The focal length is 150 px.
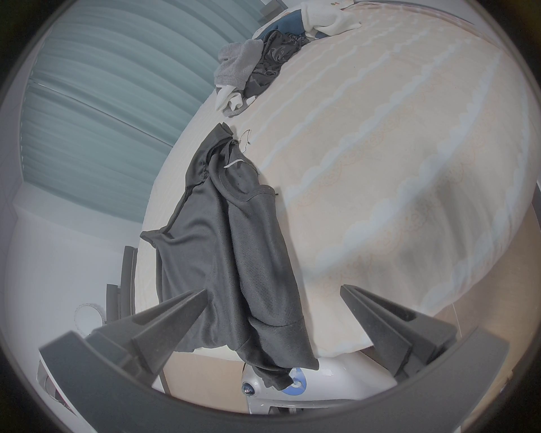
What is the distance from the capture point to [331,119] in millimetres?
149

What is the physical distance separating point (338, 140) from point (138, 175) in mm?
2243

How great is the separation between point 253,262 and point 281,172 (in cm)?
11.0

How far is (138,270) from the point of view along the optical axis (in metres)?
0.708

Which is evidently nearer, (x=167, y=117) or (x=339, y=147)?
(x=339, y=147)

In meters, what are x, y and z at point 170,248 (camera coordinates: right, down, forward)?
(-0.271, 0.087, 0.350)

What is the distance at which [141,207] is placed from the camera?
1.836m

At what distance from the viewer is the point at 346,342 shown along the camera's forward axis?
86 millimetres

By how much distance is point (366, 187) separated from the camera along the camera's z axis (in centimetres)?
10.9

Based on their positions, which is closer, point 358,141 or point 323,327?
point 323,327

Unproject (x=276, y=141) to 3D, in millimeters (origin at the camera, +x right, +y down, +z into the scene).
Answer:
(10, -109, 198)

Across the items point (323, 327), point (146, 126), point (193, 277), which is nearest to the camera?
point (323, 327)

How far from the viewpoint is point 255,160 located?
21.6cm

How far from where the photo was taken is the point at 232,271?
0.550ft

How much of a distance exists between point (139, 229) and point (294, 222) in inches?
116.31

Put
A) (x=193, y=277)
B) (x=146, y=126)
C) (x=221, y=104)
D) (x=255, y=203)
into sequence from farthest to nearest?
(x=146, y=126) > (x=221, y=104) > (x=193, y=277) > (x=255, y=203)

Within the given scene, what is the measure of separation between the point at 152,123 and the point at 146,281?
151.9cm

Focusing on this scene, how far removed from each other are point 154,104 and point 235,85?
1.478m

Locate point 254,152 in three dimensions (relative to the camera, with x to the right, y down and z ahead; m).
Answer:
(-0.025, -0.104, 0.225)

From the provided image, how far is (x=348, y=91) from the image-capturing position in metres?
0.141

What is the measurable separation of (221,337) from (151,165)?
204.0 centimetres

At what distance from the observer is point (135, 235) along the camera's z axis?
75.05 inches

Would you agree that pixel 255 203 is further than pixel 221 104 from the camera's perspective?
No
